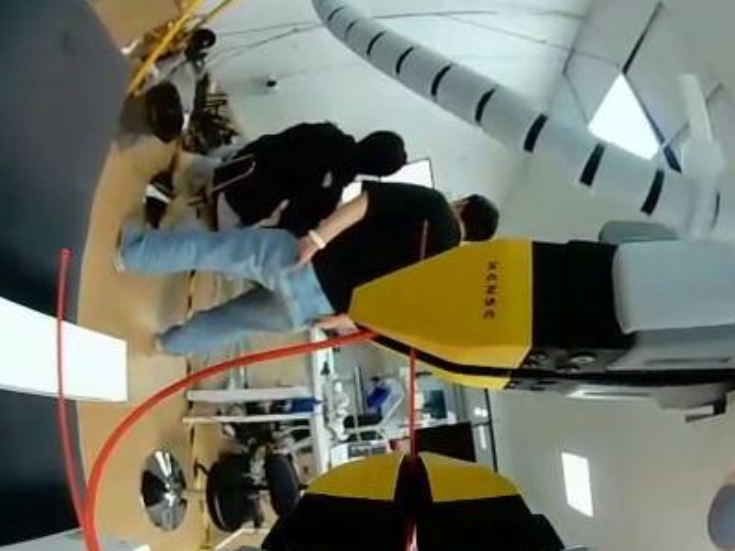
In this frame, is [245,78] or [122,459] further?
[245,78]

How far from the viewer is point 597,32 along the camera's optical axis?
1.87 metres

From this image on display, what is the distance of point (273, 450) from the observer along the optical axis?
104.67 inches

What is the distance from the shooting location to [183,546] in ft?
4.50

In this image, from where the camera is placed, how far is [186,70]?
60.89 inches

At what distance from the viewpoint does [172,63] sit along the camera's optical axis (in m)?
1.45

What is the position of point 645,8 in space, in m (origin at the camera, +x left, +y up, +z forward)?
(-1.443, 1.496, 1.320)

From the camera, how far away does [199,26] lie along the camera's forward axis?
5.362 feet

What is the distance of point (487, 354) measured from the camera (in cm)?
8.2

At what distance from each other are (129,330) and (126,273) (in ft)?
0.81

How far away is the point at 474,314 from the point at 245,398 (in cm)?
193.2

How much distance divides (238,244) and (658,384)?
1.43 m

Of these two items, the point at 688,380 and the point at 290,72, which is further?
the point at 290,72

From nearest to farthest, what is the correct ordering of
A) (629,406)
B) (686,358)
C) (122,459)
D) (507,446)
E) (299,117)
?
(686,358) < (122,459) < (629,406) < (299,117) < (507,446)

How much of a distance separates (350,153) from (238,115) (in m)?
1.66

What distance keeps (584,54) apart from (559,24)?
28.8 centimetres

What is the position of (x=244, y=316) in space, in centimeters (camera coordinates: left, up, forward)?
(52.9, -16.8, 159.6)

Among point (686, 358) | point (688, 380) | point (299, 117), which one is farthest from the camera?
point (299, 117)

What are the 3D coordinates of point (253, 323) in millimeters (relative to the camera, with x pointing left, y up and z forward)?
(488, -199, 1595)

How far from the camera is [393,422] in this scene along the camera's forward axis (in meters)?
2.85

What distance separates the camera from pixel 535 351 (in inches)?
2.98

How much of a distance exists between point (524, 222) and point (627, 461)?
2735mm

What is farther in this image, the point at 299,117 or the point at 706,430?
the point at 299,117
